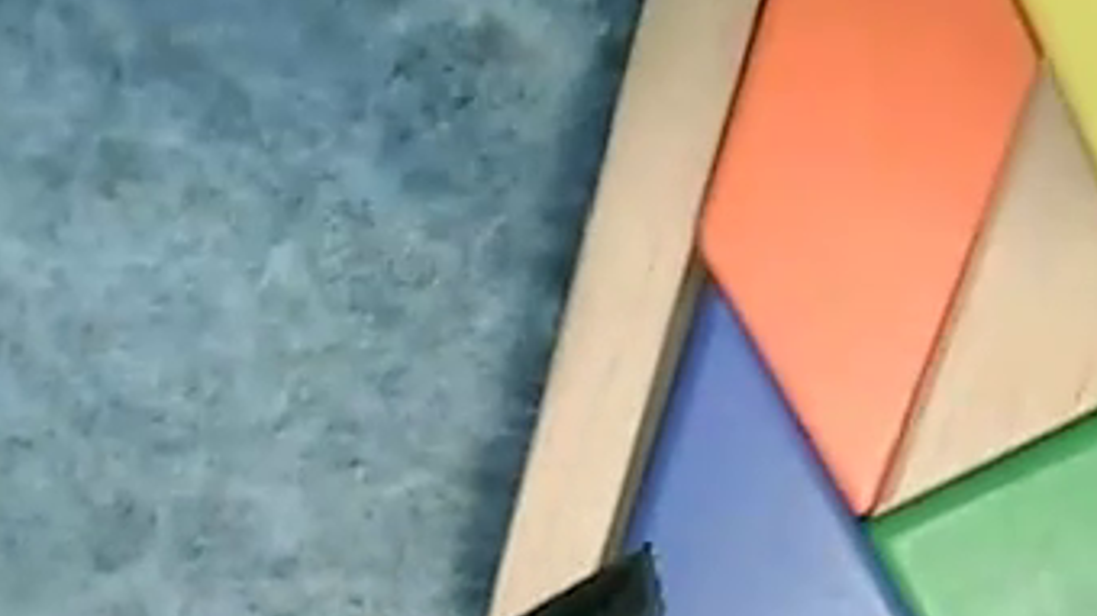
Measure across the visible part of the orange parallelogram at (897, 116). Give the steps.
Physical span ≈ 2.6 cm
Edge pixels: (743, 71), (1009, 149)
Span in pixels = √((1009 − 743)² + (149 − 71)²) = 277 px
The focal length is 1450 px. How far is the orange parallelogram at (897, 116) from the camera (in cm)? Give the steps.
Distance from the camera = focal length × physical span / span in pixels = 1450 × 2.6 / 277 = 13.6 cm
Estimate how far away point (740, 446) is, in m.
0.149
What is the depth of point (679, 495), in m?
0.150
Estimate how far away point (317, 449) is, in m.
0.157
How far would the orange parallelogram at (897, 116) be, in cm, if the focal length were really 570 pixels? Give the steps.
Distance from the camera = focal length × physical span / span in pixels = 570 × 2.6 / 277 = 5.4 cm
